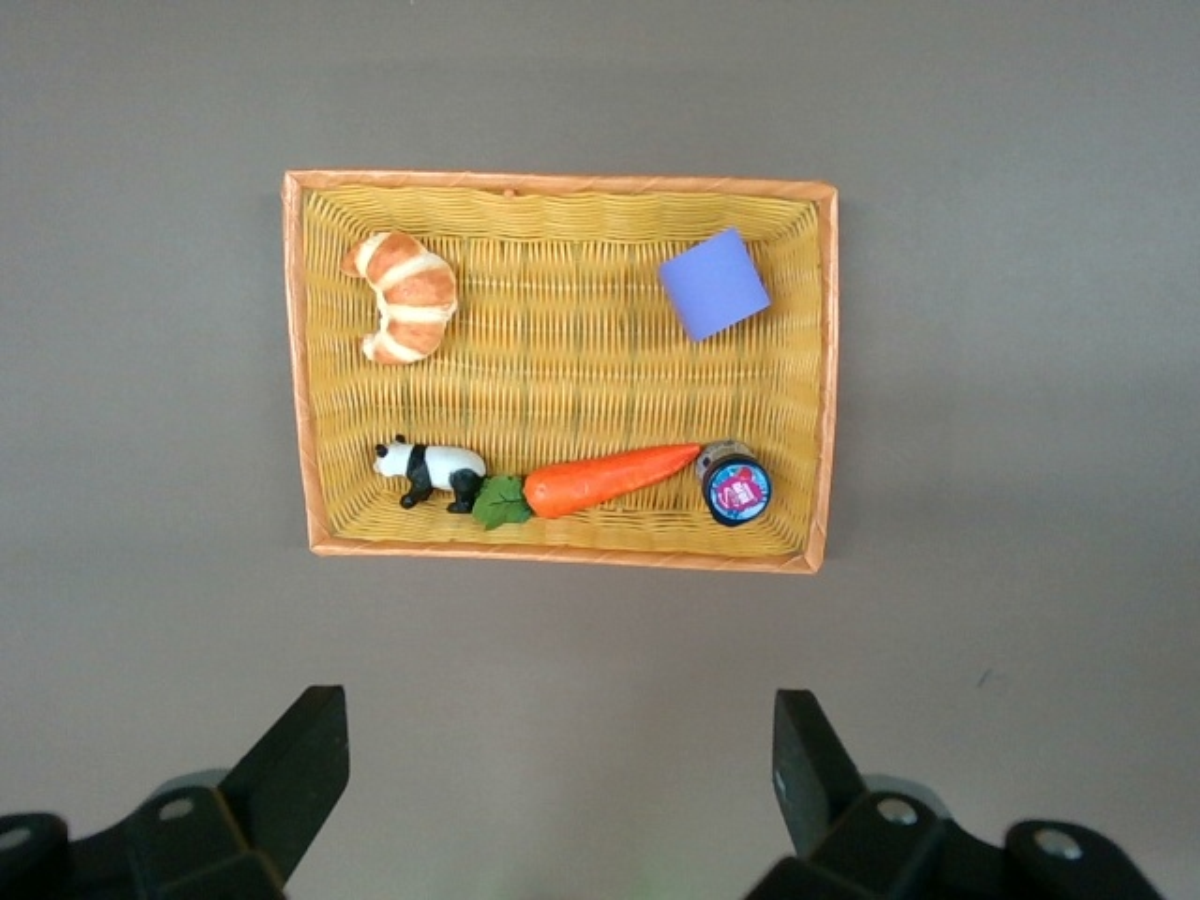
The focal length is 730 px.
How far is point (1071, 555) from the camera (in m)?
0.607
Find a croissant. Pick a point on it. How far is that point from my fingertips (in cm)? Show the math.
Where the fingertips would meet: pixel (560, 732), depth ≈ 16.4 cm
Croissant: pixel (415, 285), depth ≈ 53.6 cm
Ahead = object depth - fingertip depth = 53.6 - 16.4 = 37.2 cm
Right of the fingertips ≈ -13.1 cm
Down from the fingertips ≈ -18.9 cm
Total distance = √(ahead² + right² + down²) = √(37.2² + (-13.1)² + (-18.9)²) = 43.7 cm
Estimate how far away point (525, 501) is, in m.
0.579
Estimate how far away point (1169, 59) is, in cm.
54.4
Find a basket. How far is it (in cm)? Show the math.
Position in the image: (569, 360)
Edge pixels: (292, 364), (834, 376)
Apparent span = √((834 - 292)² + (376 - 364)²) = 542 px
Physical span ≈ 40.1 cm
Depth = focal length × physical span / apparent span = 730 × 40.1 / 542 = 54.0 cm
